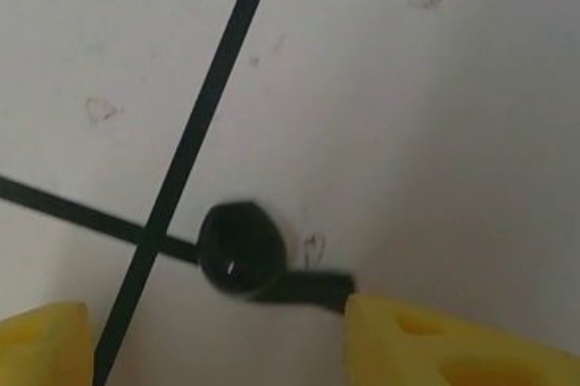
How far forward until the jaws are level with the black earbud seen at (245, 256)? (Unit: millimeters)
21 millimeters
